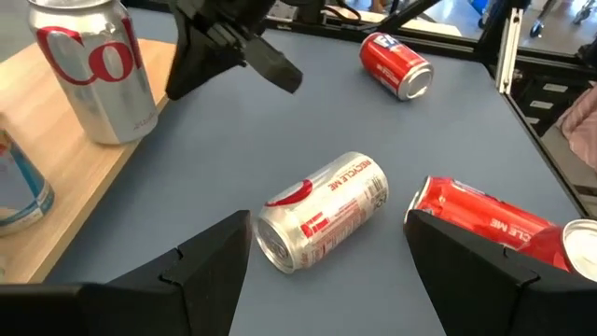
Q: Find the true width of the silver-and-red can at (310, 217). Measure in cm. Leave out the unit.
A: 6
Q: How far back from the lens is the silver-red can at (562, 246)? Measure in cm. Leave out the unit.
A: 17
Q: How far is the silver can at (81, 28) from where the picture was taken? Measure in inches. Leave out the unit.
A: 8
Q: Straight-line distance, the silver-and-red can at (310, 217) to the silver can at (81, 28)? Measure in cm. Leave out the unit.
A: 21
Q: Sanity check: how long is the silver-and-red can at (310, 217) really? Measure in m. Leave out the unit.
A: 0.13
